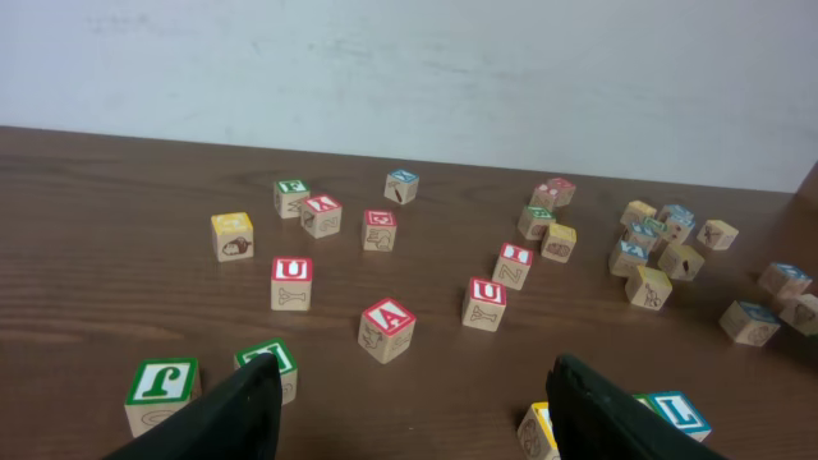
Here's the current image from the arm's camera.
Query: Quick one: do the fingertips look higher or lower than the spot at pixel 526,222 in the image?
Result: Lower
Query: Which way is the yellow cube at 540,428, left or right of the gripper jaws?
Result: right
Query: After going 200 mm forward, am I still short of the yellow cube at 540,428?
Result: No
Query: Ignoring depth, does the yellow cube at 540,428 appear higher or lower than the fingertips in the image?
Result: Lower
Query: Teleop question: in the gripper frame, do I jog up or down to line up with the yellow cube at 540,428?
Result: Down
